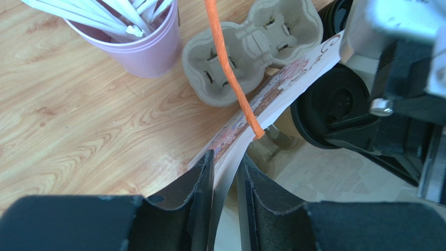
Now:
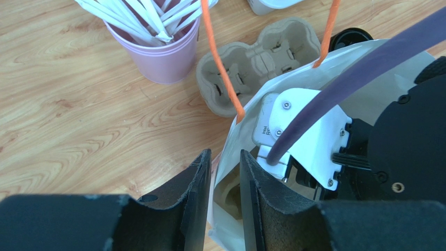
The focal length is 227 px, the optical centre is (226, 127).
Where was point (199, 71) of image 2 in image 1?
[185, 59]
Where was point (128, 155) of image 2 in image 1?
[123, 157]
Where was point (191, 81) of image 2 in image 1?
[180, 70]
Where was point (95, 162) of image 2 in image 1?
[90, 169]
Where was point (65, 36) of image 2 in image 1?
[33, 35]
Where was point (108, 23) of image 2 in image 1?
[70, 22]
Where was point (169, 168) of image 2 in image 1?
[168, 166]
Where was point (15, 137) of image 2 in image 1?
[0, 153]
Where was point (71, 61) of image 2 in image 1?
[45, 64]
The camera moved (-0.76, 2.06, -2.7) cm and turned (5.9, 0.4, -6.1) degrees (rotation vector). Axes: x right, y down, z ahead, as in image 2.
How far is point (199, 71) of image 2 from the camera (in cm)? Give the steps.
Same point in image 1: (185, 59)
Lens distortion: small
With the camera's turn undone = (185, 59) rotated by (-5.9, -0.4, 6.1) degrees = (190, 80)
Disparity in x = 190 - 199 = -9 px, too small to triangulate
Estimated depth ≈ 34.5 cm
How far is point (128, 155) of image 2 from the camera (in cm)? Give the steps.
Same point in image 1: (123, 157)
Lens distortion: small
With the camera's turn undone = (123, 157) rotated by (-5.9, -0.4, 6.1) degrees = (115, 170)
Disparity in y = 170 - 155 = 15 px
Pixels from centre = 170 - 127 = 43 px
Depth = (focal length · move down - pixels from centre · move ahead) / disparity = (227 · 2.06 - 43 · (-2.7)) / 15 = (467.62 - (-116.1)) / 15 = 583.72 / 15 = 38.9 cm
